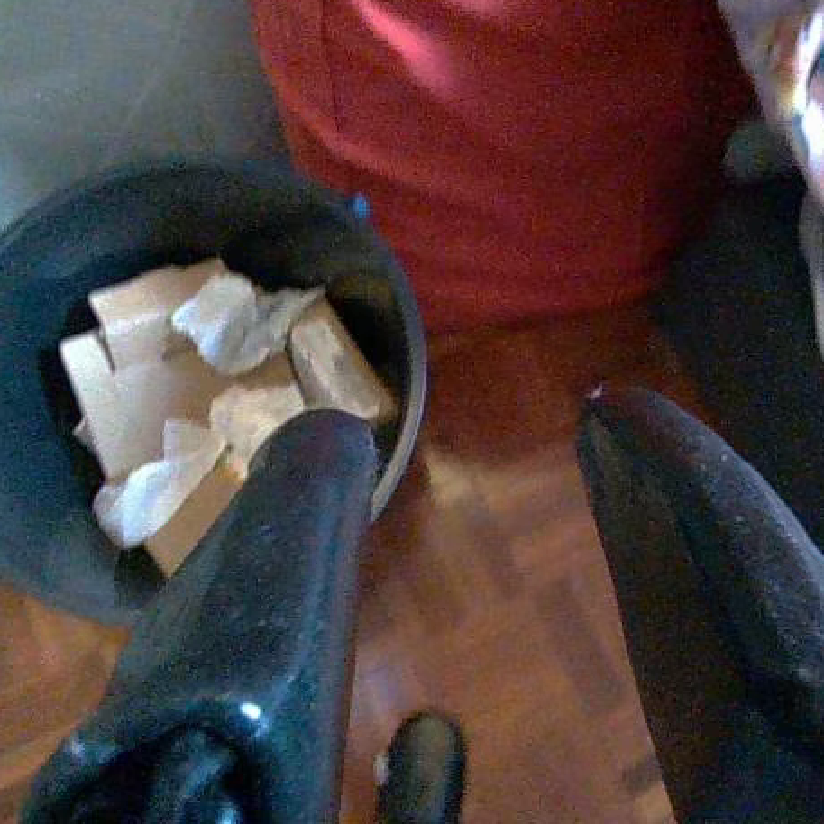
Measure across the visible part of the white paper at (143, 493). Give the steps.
Actual span ≈ 10.2 cm
Opposite edges: (107, 532), (206, 430)
Span in the image = √((206 - 107)² + (532 - 430)²) = 142 px
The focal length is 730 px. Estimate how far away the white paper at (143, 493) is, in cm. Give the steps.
Distance from the camera = focal length · actual span / span in the image = 730 · 10.2 / 142 = 52.4 cm
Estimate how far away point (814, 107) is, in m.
0.387
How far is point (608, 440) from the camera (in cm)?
9.3
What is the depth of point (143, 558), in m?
0.511
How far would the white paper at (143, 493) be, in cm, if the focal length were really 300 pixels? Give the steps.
Distance from the camera = focal length · actual span / span in the image = 300 · 10.2 / 142 = 21.5 cm
